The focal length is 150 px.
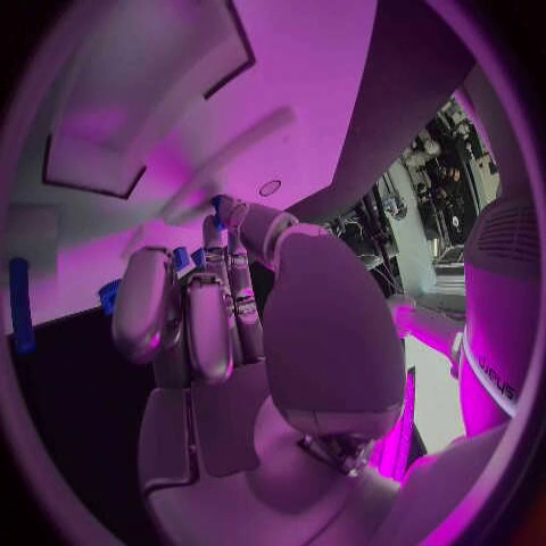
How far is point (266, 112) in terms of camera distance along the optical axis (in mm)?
68

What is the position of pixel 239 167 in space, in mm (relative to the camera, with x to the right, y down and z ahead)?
(-21, -57, 95)

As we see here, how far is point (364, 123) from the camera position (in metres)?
0.103

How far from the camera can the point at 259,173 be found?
114mm

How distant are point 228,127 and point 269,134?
1.10 inches

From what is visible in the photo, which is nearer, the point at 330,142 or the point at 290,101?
the point at 290,101

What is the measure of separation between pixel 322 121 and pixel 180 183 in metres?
0.106

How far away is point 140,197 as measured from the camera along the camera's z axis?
0.237 ft

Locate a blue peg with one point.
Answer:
[22, 305]

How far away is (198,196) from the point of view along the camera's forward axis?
0.327 ft

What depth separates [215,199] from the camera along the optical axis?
11.0 cm

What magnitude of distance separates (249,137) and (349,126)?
0.095m

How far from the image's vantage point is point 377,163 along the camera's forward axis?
204 mm

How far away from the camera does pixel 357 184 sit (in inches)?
11.14

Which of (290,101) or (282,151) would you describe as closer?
(290,101)

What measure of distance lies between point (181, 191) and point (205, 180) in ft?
0.063

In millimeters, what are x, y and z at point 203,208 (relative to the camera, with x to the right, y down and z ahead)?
(-57, -42, 118)

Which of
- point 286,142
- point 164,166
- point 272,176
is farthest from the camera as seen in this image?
point 272,176
